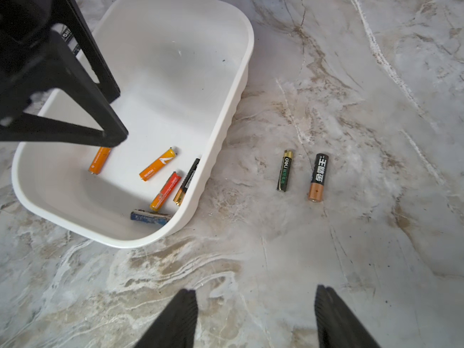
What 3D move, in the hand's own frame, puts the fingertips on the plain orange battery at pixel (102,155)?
left by 6.9 inches, then down by 0.9 inches, then forward by 7.0 inches
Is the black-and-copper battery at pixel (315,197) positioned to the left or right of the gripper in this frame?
right
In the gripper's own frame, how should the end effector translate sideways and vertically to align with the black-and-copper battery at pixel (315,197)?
right by 2.3 inches, then down by 2.0 inches
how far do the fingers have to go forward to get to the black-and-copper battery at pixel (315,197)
roughly 5.7 inches
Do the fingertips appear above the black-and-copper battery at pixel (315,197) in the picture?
no
